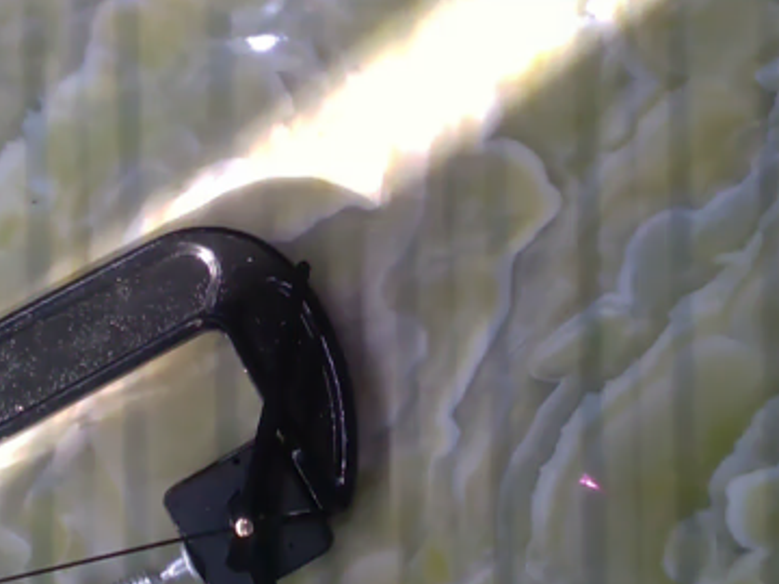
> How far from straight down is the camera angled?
6°
